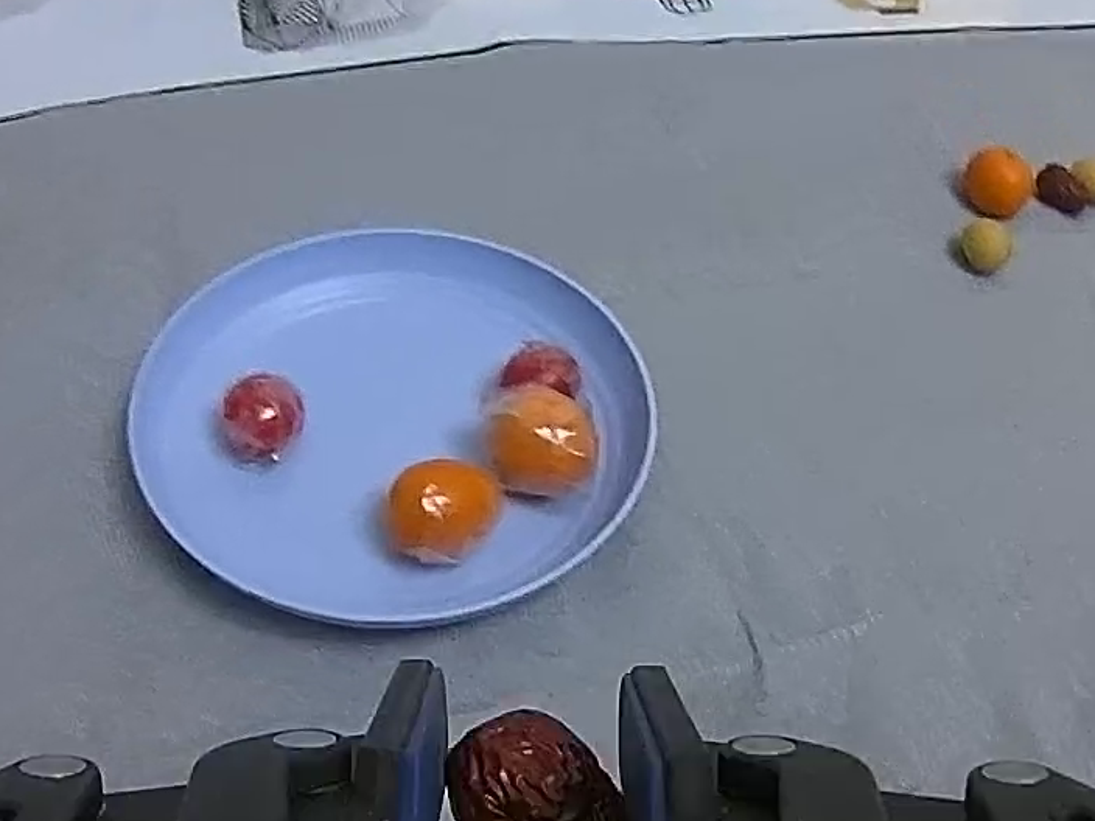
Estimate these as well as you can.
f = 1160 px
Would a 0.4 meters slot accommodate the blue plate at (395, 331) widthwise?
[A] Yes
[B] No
A
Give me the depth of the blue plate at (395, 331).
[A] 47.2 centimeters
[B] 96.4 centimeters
A
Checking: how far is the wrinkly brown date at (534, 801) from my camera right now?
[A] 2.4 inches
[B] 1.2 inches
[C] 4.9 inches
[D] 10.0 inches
C
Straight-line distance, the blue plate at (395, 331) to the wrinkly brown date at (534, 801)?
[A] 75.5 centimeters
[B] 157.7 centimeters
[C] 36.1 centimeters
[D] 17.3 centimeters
C
